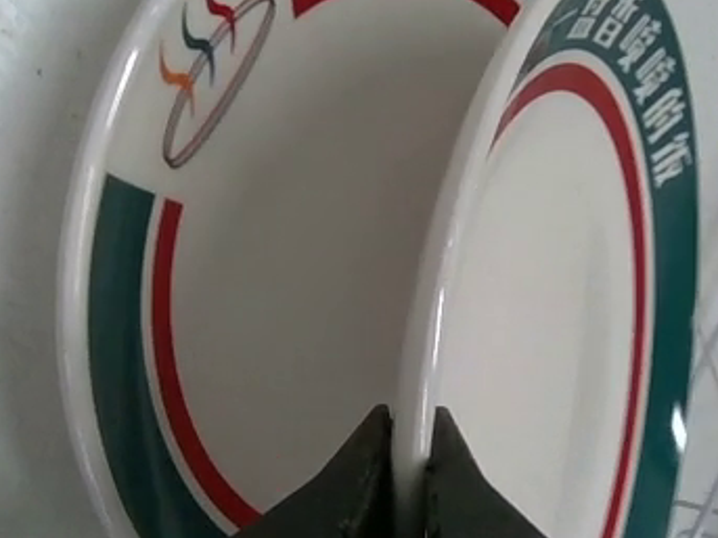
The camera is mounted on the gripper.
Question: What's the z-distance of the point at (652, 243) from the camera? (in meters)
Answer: About 0.253 m.

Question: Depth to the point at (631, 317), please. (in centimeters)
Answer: About 25.6 cm.

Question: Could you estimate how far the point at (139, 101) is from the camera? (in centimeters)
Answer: About 15.2 cm.

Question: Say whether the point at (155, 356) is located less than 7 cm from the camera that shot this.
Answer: No.

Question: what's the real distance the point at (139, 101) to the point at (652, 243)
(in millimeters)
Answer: About 167 mm.

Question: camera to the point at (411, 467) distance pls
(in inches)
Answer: About 4.4 in.

